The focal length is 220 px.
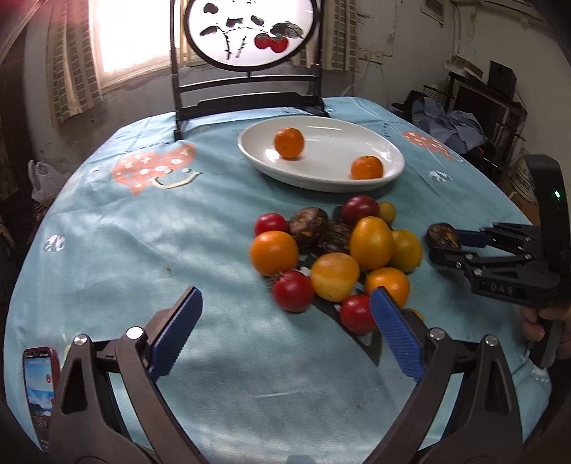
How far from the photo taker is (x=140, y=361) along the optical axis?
50 millimetres

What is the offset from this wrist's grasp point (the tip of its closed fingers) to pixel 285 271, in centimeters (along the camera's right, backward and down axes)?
(0.0, -2.9, -0.1)

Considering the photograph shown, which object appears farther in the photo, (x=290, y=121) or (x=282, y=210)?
(x=290, y=121)

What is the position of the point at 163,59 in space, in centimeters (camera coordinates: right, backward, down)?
(-59.3, -71.2, -81.5)

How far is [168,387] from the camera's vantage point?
0.347 ft

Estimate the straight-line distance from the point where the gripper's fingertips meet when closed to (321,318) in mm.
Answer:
51

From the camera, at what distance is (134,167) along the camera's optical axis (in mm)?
294

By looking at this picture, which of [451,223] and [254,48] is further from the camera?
[254,48]

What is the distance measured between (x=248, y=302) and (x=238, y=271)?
0.099 feet

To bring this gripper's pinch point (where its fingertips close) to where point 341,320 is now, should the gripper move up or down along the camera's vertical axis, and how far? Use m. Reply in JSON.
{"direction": "down", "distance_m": 0.037}

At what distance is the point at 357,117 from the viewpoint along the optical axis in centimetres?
49.9

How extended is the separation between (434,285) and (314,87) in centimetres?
51.0

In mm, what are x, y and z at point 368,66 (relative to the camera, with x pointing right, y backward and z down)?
(494, -975, -948)

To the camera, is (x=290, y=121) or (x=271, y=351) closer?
(x=271, y=351)

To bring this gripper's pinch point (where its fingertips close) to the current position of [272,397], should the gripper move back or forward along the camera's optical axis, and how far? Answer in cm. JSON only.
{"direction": "back", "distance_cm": 2.0}

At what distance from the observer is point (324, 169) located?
0.300 meters

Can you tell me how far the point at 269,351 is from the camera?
0.443 ft

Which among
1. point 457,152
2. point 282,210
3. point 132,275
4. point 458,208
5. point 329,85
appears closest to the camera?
point 132,275

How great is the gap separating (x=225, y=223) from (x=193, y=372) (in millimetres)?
149

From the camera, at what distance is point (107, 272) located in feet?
0.539

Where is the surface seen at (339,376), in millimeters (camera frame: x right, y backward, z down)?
(37, -122, 103)

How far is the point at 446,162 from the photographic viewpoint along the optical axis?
35.4cm

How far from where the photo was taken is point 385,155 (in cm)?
32.9

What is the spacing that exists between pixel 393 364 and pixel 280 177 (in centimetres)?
21.9

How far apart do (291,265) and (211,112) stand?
441 millimetres

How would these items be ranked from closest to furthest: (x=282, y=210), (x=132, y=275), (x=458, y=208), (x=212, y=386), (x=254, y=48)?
(x=212, y=386)
(x=132, y=275)
(x=282, y=210)
(x=458, y=208)
(x=254, y=48)

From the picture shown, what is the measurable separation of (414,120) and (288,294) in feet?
4.048
